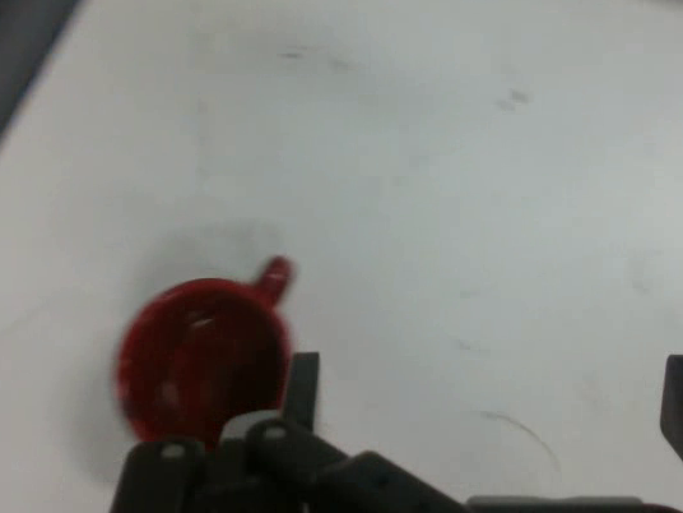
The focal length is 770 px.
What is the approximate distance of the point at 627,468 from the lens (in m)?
0.501

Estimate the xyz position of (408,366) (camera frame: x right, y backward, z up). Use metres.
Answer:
(0.045, -0.516, -0.074)

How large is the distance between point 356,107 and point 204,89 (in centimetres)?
11.0

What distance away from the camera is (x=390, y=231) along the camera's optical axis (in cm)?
53.3

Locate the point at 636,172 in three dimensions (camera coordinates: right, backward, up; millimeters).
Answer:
(206, -535, 58)

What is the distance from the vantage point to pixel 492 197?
0.536 meters

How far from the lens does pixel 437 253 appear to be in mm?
530

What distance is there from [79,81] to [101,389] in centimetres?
21.9

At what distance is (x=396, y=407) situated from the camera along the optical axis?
51.2cm

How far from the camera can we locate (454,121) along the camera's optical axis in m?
0.546

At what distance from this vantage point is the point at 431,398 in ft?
1.681

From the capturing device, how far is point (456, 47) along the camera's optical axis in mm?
556

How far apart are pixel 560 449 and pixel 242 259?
0.804 feet

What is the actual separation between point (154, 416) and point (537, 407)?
0.243 metres

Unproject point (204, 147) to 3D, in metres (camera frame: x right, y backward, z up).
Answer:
(-0.097, -0.546, 0.077)

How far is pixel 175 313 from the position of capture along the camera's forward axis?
45.8cm

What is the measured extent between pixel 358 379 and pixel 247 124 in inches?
7.70

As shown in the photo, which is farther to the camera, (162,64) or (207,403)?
(162,64)

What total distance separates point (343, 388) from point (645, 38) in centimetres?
33.0

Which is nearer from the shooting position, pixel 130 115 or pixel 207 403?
pixel 207 403
